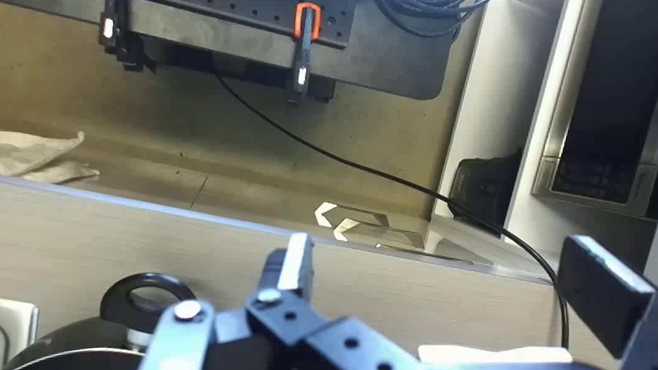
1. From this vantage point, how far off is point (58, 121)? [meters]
1.475 metres
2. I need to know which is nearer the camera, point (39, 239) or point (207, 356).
Point (207, 356)
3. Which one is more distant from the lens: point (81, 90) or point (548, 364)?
Point (81, 90)
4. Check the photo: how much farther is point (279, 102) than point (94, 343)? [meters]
1.174 metres
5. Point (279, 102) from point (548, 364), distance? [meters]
1.549 metres
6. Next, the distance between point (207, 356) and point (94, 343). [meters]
0.388 metres
